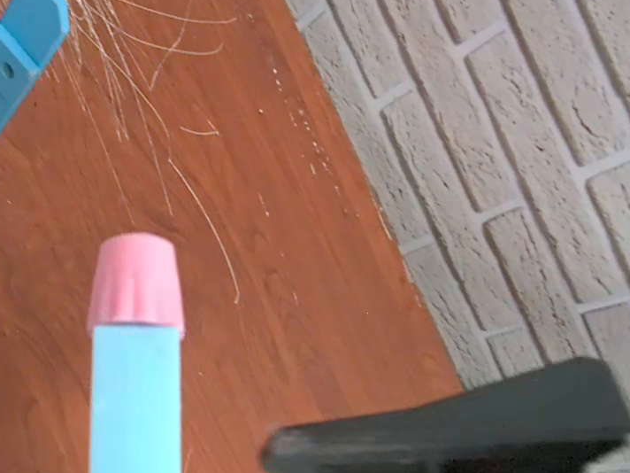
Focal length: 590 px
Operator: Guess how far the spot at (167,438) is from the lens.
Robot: 85 mm.
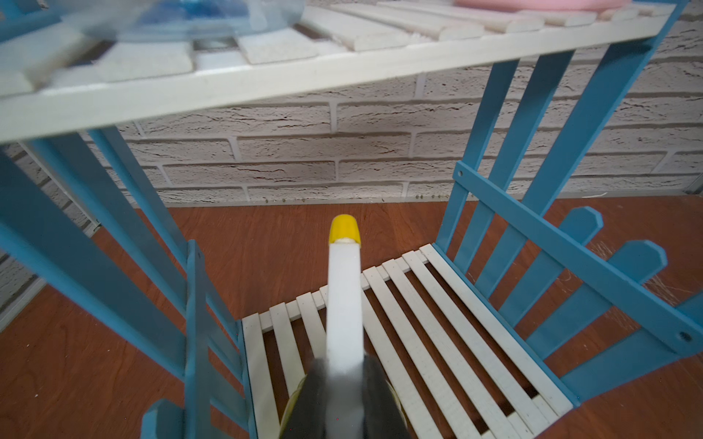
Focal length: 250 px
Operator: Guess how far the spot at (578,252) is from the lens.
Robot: 195 mm.
